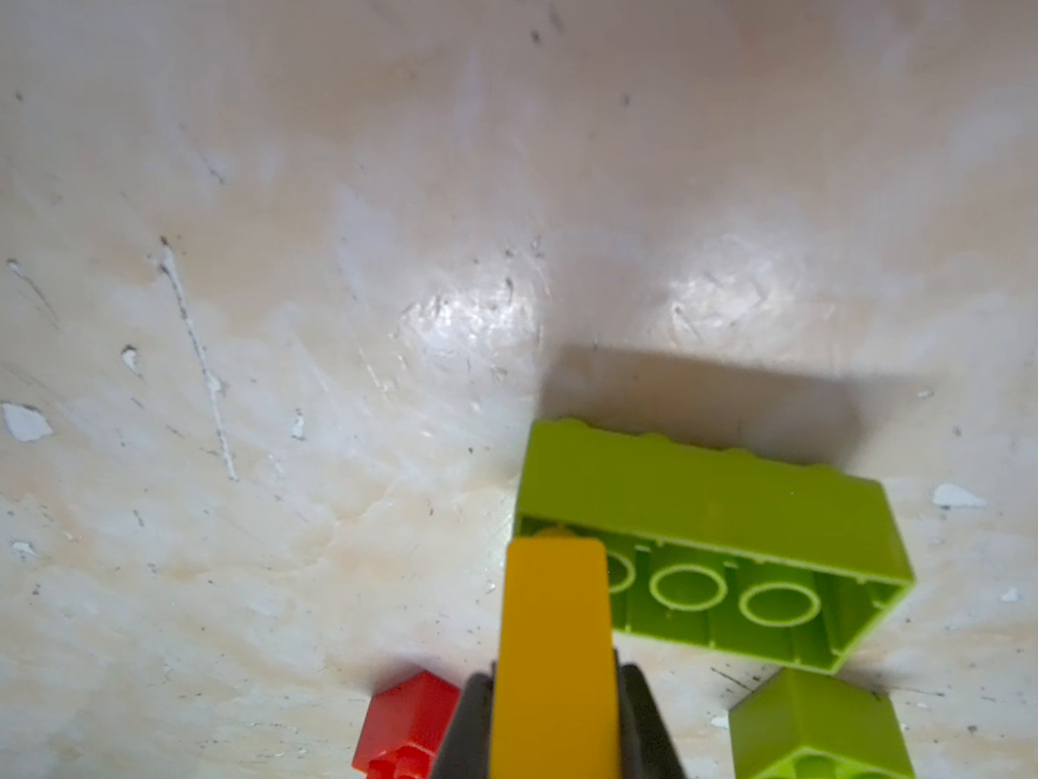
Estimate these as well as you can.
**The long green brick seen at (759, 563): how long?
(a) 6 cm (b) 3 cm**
a

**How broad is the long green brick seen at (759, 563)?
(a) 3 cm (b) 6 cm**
a

